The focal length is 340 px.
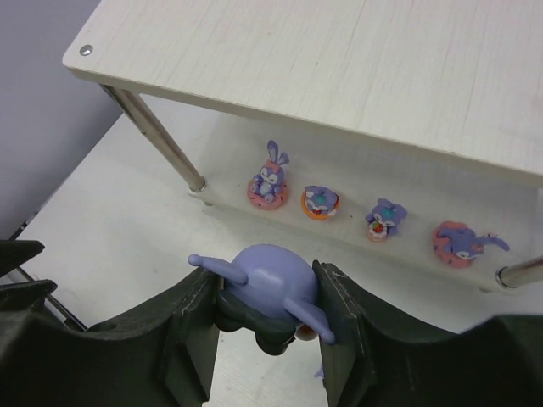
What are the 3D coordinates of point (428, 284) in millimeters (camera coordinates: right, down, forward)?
(239, 123, 498)

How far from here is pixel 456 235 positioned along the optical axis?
0.424 m

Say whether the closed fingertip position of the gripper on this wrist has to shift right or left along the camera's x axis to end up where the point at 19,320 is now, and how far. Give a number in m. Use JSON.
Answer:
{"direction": "left", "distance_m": 0.022}

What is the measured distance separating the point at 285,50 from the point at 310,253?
0.356 meters

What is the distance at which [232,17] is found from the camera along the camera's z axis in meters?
0.272

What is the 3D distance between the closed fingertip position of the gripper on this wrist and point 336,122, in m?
0.113

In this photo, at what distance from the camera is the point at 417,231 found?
464mm

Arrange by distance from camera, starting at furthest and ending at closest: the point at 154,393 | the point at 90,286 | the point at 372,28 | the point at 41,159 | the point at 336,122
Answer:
the point at 41,159, the point at 90,286, the point at 372,28, the point at 336,122, the point at 154,393

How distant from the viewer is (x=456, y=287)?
0.491 meters

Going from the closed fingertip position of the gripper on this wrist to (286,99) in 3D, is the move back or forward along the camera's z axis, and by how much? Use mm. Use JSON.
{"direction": "forward", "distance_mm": 85}

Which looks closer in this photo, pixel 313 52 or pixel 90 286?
pixel 313 52

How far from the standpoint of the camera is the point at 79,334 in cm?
4.0

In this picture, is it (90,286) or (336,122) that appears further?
(90,286)

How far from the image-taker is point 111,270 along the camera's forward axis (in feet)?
1.918

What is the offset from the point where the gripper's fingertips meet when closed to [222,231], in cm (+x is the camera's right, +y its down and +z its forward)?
(-7.8, 3.2, 42.8)

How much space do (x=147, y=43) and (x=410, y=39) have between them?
0.680ft

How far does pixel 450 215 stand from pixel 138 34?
439mm

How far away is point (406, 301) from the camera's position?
494 mm

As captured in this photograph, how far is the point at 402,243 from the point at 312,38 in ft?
1.036

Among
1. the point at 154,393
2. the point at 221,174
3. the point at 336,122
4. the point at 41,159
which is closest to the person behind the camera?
the point at 154,393

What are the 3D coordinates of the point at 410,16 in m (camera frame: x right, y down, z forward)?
(0.104, -0.138, 0.244)

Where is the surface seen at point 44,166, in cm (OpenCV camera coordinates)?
(-45.9, -7.3, 67.4)

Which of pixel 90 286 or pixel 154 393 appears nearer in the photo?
pixel 154 393

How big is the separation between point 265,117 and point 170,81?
81 millimetres

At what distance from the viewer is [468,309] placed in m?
0.478

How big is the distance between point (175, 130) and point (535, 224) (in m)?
0.627

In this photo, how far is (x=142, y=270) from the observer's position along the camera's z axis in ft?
1.889
